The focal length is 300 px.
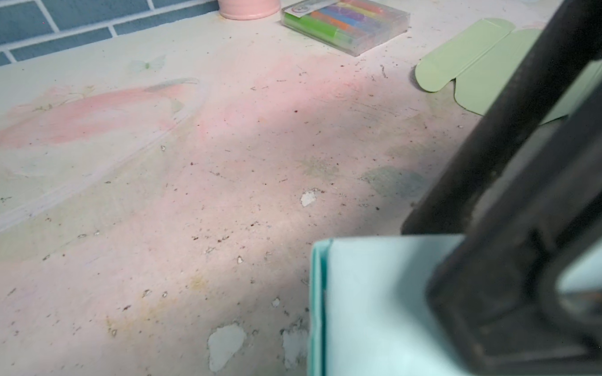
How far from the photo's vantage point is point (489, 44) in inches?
13.69

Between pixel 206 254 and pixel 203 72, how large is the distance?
0.242 m

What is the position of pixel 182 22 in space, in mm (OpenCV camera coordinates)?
(-169, -220, 479)

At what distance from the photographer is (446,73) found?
1.011 feet

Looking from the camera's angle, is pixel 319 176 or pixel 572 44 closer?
pixel 572 44

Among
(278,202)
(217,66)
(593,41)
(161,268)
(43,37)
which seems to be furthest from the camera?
(43,37)

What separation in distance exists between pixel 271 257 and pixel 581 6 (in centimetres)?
16.1

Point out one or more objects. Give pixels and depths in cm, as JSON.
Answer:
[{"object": "label", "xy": [316, 6], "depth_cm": 42.8}, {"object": "marker box", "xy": [344, 22], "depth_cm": 39.0}]

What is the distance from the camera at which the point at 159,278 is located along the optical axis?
0.594ft

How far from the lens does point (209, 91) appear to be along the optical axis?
13.11 inches

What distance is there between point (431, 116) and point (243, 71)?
0.212 m

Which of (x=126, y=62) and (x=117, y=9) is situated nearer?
(x=126, y=62)

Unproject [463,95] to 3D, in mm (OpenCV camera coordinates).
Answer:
(155, -81, 282)

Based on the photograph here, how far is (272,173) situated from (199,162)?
63 millimetres

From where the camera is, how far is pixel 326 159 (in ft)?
0.785

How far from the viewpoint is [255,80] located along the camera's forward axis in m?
0.341

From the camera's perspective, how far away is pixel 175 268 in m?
0.185

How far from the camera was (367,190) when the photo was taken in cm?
21.1
